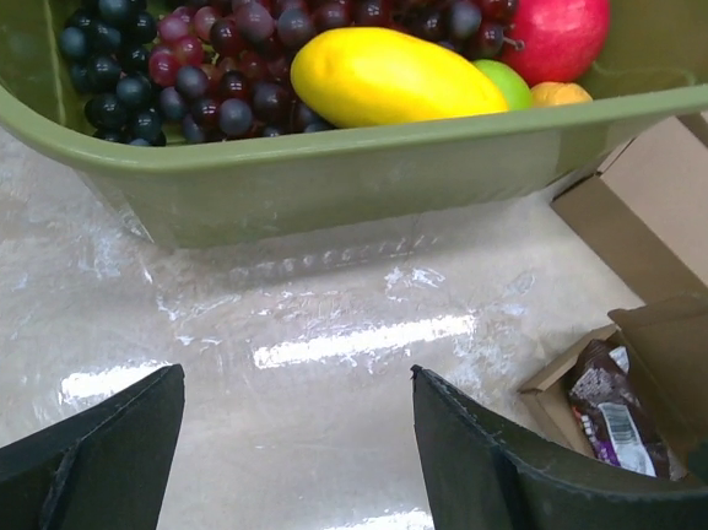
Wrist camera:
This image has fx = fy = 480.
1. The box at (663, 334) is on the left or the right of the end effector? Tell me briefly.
Hmm, right.
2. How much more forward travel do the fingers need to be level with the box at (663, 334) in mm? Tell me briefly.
Still 108 mm.
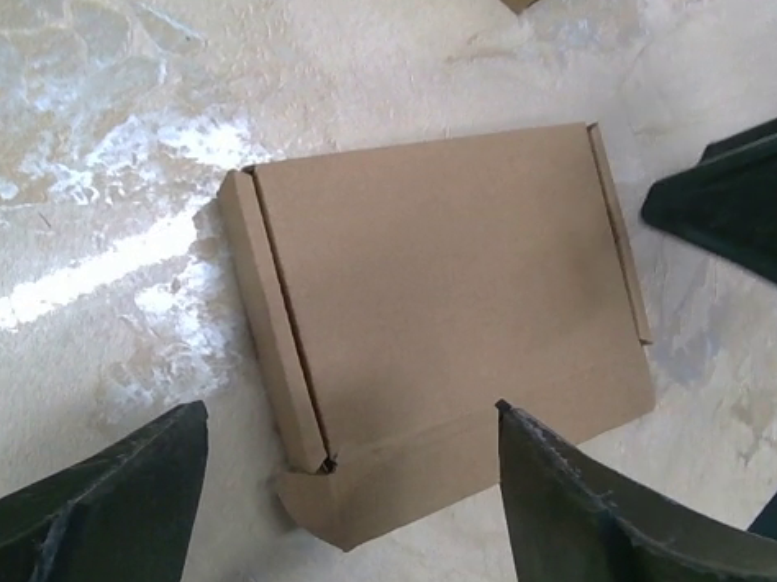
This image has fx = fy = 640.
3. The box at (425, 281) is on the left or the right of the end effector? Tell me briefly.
Hmm, right.
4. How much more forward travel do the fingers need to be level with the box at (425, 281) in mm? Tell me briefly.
Still 50 mm.
